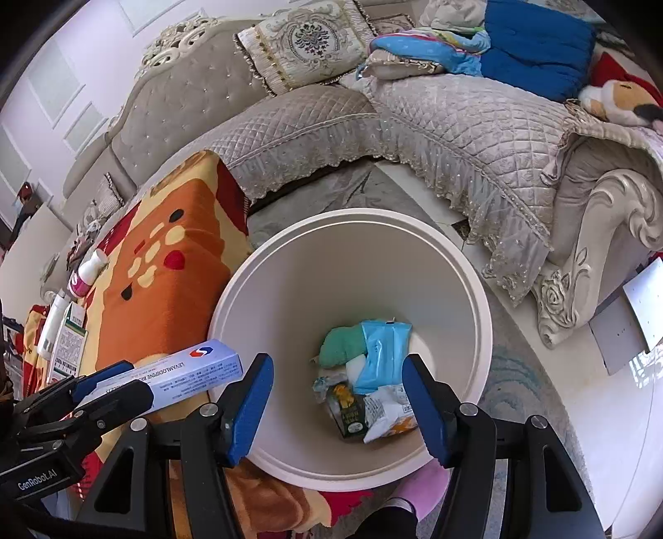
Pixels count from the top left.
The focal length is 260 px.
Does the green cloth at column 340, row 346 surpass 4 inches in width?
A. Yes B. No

B

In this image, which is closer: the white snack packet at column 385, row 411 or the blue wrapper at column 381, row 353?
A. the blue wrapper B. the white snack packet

B

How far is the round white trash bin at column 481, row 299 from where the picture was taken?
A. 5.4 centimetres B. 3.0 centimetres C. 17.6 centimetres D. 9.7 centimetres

C

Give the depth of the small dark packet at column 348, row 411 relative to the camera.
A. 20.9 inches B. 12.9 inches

B

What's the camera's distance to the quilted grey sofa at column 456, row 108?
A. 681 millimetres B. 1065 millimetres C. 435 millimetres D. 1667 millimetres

C

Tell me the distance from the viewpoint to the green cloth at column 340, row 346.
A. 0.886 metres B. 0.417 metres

B

